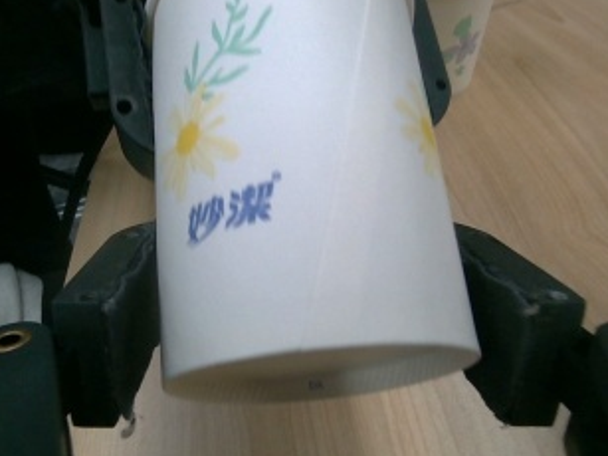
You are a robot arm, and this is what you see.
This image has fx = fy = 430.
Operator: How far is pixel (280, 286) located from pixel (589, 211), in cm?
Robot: About 23.7 centimetres, straight-line.
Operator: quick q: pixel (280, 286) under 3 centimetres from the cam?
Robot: No
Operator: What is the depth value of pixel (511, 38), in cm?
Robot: 36.6 centimetres, roughly.
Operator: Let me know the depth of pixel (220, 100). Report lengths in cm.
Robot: About 6.2 centimetres.
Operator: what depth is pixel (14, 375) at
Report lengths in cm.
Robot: Pixel (14, 375) sits about 5.4 centimetres away.
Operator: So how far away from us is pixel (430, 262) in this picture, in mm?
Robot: Somewhere near 65 millimetres.
